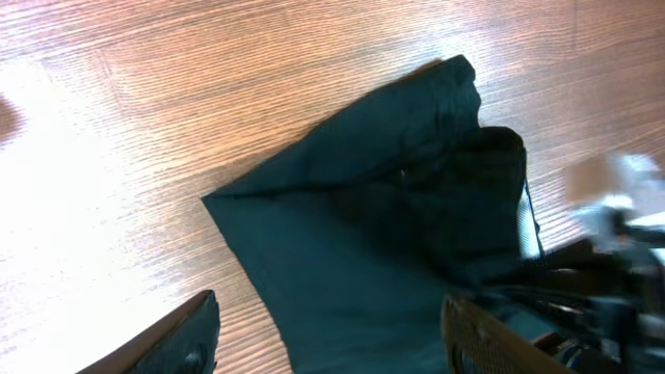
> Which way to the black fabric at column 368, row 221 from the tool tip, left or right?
right
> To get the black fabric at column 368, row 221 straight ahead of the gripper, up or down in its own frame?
down
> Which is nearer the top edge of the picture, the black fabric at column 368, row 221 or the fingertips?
the black fabric at column 368, row 221
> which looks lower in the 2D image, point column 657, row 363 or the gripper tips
point column 657, row 363
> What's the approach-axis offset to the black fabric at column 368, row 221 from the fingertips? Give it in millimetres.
199
